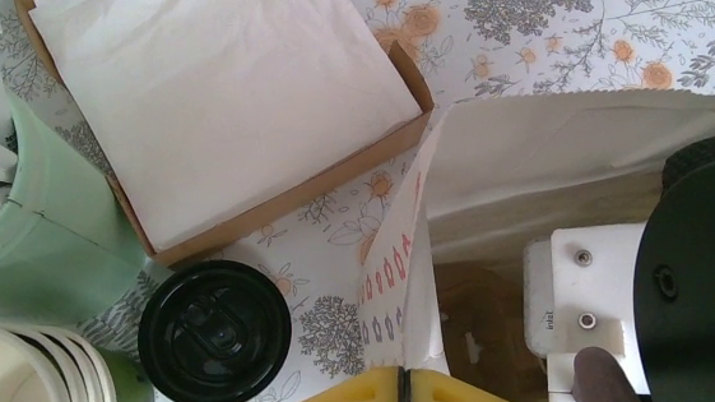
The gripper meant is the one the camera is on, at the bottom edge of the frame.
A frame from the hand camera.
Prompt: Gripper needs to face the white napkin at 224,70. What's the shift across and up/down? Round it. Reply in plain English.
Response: 12 centimeters to the left and 1 centimeter up in the gripper's own frame.

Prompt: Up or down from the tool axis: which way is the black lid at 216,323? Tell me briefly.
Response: Move the gripper down.

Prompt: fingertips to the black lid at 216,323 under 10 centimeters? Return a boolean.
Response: false

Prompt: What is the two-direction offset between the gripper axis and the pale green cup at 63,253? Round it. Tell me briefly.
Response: Move 17 centimeters to the left and 5 centimeters down.

